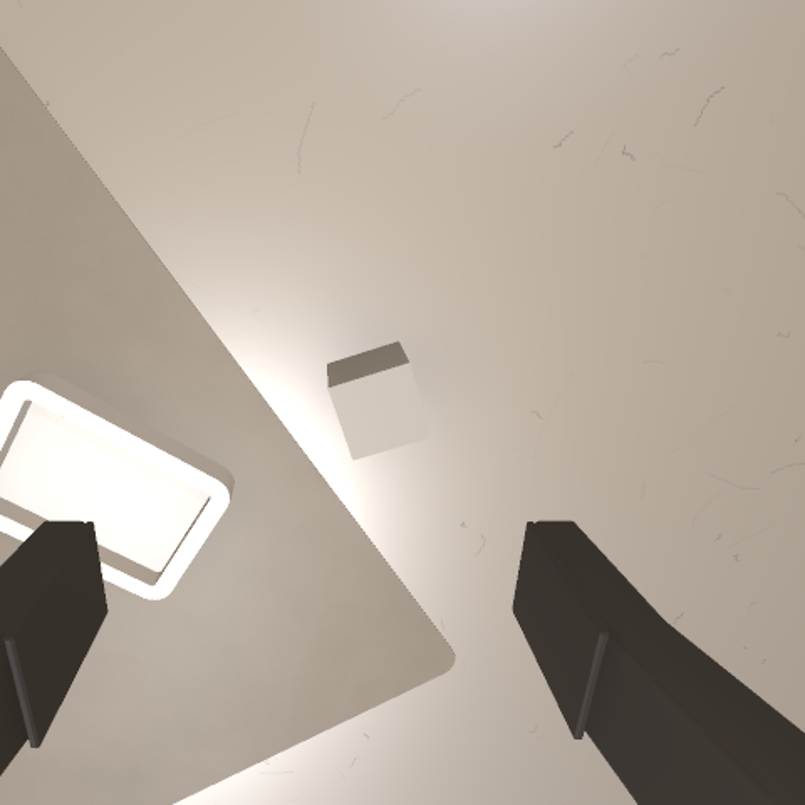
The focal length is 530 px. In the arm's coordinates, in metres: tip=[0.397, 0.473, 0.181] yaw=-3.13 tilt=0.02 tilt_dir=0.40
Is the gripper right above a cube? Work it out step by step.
Cube: pixel (376, 401)
Going straight down, the gripper lands at: (318, 400)
Offset right in the image ~ 0.020 m
Offset up in the image ~ 0.011 m
Image right, in the arm's axes = (cos(yaw), sin(yaw)) = (cos(-3.13), sin(-3.13)) = (-1.000, -0.012)
Image up, in the arm's axes = (-sin(yaw), cos(yaw)) = (0.012, -1.000)
Move = offset right * image right + offset up * image up = 0.020 * (-1.000, -0.012) + 0.011 * (0.012, -1.000) = (-0.020, -0.011) m
New position = tip + move = (0.397, 0.473) + (-0.020, -0.011) = (0.377, 0.462) m
Distance to move = sqrt((-0.020)**2 + (-0.011)**2) = 0.023 m
Lined up (within 0.02 m)? 0.023 >= 0.02, so no
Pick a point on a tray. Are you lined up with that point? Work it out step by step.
Tray: pixel (96, 482)
Going straight down, the gripper lands at: (318, 400)
Offset right in the image ~ -0.090 m
Offset up in the image ~ -0.036 m
Image right, in the arm's axes = (cos(yaw), sin(yaw)) = (cos(-3.13), sin(-3.13)) = (-1.000, -0.012)
Image up, in the arm's axes = (-sin(yaw), cos(yaw)) = (0.012, -1.000)
Move = offset right * image right + offset up * image up = -0.090 * (-1.000, -0.012) + (-0.036) * (0.012, -1.000) = (0.090, 0.037) m
New position = tip + move = (0.397, 0.473) + (0.090, 0.037) = (0.487, 0.510) m
Distance to move = sqrt(0.090**2 + 0.037**2) = 0.097 m
Lined up (within 0.02 m)? 0.097 >= 0.02, so no
